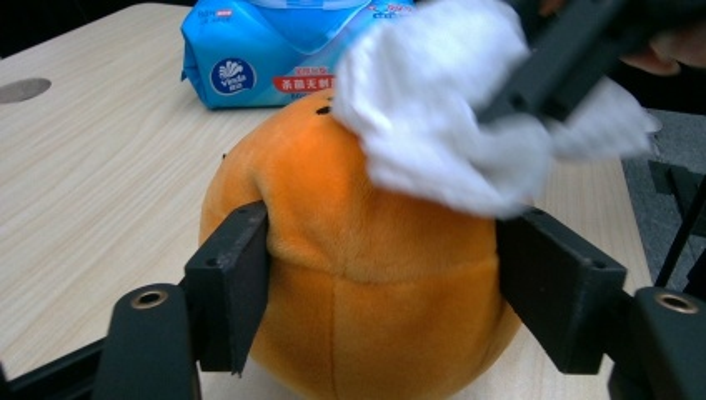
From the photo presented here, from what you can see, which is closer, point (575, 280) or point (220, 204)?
point (575, 280)

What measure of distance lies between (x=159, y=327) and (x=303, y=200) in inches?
1.39

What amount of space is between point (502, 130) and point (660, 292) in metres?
0.039

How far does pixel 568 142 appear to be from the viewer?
0.091 m

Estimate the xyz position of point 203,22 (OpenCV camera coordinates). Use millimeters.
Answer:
(-112, -134, 270)

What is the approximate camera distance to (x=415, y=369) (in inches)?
3.22

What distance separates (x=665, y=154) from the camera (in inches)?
49.61

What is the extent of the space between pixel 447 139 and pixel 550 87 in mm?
24

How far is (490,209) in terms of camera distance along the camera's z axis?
0.070m

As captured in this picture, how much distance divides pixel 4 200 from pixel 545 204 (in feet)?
1.155

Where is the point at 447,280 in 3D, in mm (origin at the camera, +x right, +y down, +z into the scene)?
(20, 17, 78)

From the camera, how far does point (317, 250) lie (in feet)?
0.252

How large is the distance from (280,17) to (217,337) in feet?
0.864

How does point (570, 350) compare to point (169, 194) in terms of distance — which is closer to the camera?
point (570, 350)

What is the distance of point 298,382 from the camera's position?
0.088 metres

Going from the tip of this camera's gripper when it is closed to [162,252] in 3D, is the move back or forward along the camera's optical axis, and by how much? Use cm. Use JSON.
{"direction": "forward", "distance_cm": 9.2}

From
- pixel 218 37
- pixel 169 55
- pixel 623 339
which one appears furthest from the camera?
pixel 169 55

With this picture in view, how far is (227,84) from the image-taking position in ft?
0.943

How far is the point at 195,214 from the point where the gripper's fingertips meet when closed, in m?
0.156

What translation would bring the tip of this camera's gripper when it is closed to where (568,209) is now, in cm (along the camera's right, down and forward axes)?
(12.6, -0.2, 11.3)

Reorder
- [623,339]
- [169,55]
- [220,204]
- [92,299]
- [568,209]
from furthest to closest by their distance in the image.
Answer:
[169,55]
[568,209]
[92,299]
[220,204]
[623,339]

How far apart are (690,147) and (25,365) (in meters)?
1.781

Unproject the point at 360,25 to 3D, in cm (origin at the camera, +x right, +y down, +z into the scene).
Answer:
(0.6, -13.2, 27.2)

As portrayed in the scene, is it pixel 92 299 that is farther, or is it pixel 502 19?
pixel 92 299

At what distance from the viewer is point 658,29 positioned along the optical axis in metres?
0.083

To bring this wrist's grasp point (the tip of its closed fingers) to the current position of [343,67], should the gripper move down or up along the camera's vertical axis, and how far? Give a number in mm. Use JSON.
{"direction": "up", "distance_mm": 38}

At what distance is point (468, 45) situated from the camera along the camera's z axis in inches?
2.89
